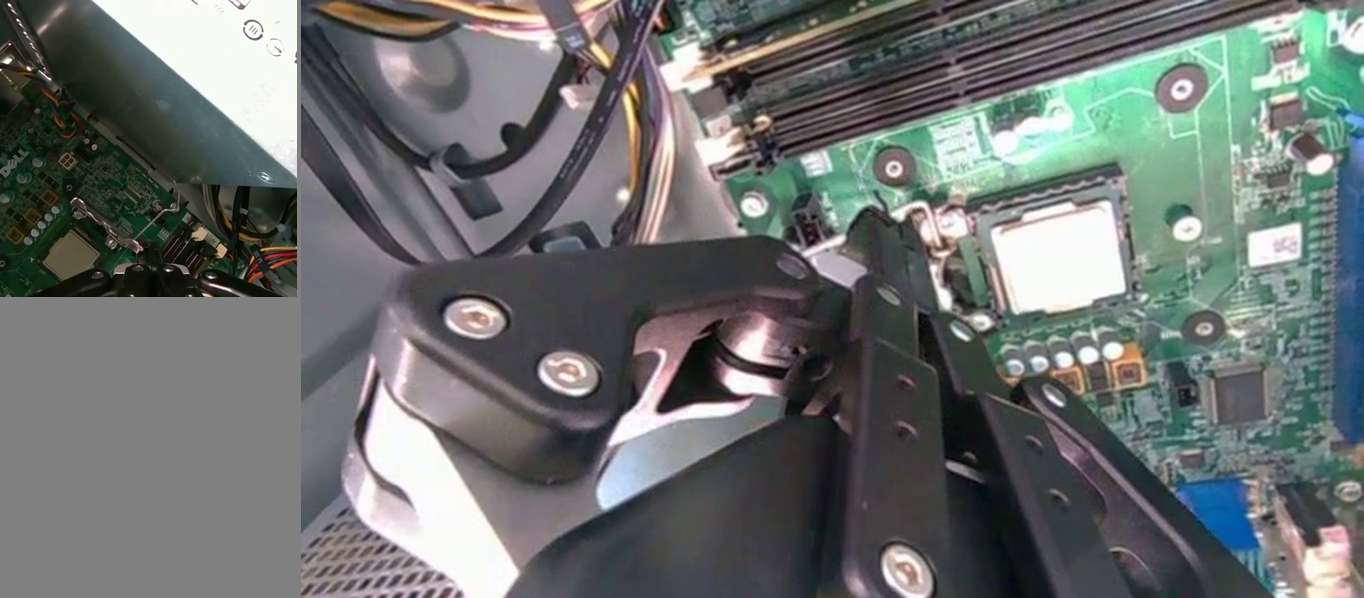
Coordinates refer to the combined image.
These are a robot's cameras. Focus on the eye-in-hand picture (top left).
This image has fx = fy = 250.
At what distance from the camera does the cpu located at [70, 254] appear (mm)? 183mm.
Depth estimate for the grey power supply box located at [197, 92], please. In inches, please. 2.7in.
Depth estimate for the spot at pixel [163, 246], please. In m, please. 0.200m.
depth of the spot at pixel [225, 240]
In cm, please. 20.9cm.
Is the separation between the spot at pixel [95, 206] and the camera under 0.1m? No.
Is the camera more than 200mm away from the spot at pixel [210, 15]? No.
